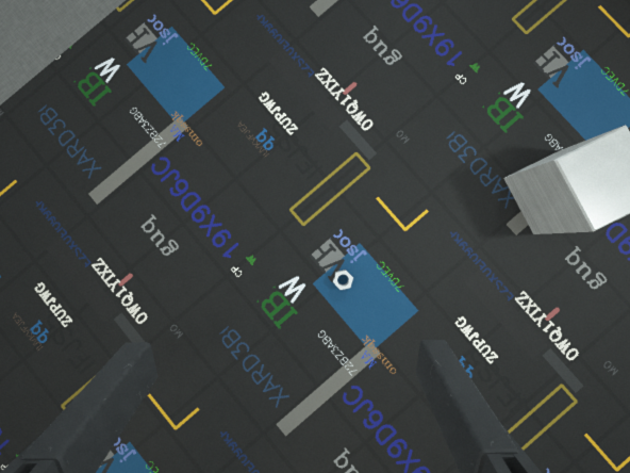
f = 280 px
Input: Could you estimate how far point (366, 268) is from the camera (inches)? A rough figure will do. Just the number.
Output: 8
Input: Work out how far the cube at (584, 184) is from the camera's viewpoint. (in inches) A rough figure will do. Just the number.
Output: 6
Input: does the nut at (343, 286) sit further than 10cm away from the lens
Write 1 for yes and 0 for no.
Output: 1
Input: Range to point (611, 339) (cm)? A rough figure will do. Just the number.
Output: 20
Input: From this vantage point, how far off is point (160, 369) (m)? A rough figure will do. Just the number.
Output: 0.21
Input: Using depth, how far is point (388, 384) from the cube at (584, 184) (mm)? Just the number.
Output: 179
